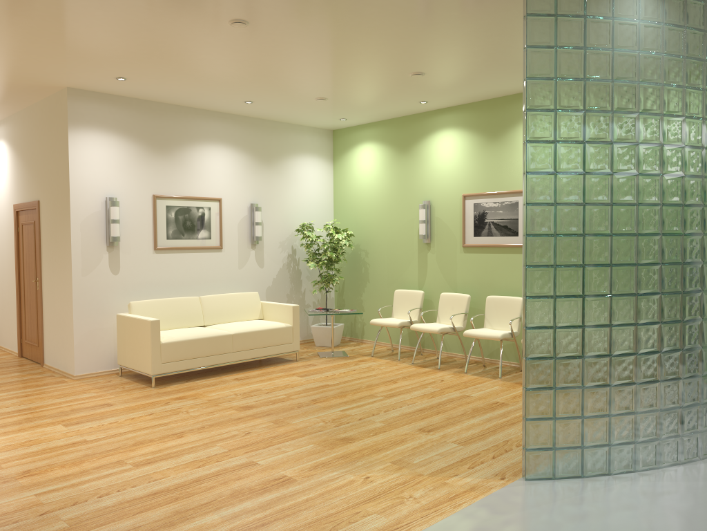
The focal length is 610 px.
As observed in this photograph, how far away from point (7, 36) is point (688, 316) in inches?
231

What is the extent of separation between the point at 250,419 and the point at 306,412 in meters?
0.52

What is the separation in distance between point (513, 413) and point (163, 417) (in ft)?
10.4

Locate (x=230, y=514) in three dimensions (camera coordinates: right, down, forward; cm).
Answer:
(-71, 144, 355)

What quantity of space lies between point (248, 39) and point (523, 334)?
11.3ft

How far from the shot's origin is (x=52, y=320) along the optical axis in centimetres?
755

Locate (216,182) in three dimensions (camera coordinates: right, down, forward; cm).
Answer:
(-187, -113, 835)

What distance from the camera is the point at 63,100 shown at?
7051mm

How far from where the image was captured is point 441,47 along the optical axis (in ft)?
18.5

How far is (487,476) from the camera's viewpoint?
408 centimetres

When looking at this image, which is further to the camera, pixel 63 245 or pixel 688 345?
pixel 63 245

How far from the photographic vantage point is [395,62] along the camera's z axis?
6121 millimetres

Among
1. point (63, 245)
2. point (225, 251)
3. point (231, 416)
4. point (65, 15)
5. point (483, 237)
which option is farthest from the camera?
point (225, 251)

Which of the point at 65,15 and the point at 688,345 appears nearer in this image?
the point at 688,345

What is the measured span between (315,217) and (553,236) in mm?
5996

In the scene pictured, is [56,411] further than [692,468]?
Yes

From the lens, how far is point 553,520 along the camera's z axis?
3430mm

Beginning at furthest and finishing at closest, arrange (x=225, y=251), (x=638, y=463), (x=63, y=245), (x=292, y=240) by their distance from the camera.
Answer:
(x=292, y=240) → (x=225, y=251) → (x=63, y=245) → (x=638, y=463)

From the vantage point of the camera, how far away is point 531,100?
12.8 ft

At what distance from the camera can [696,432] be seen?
431 cm

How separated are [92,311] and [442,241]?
14.8ft

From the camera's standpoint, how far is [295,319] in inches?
316

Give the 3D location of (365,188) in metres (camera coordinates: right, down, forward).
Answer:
(0.18, -1.18, 9.35)
